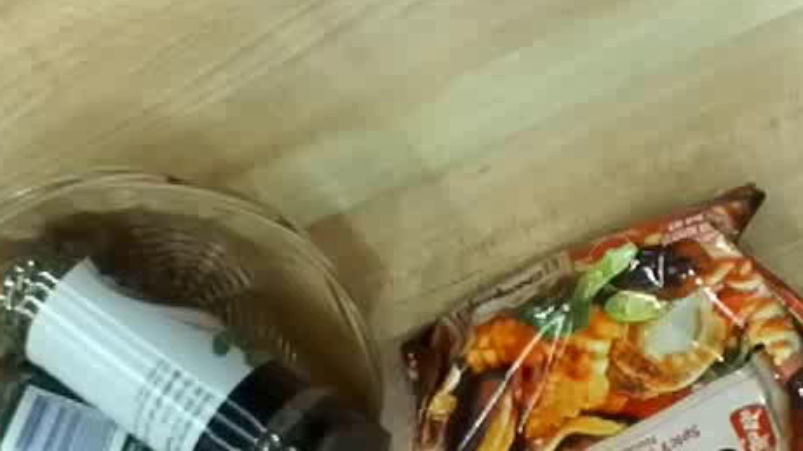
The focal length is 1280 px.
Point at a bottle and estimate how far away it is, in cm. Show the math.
Position in the image: (222, 411)
Edges: (132, 437), (216, 319)
Size in pixels = sqrt((216 - 132)**2 + (437 - 319)**2) = 145 px
Physical size ~ 4.3 cm
Distance from the camera = focal length * physical size / size in pixels = 1280 * 4.3 / 145 = 38.0 cm
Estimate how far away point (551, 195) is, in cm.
44.8
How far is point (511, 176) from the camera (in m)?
0.443
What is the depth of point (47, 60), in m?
0.408
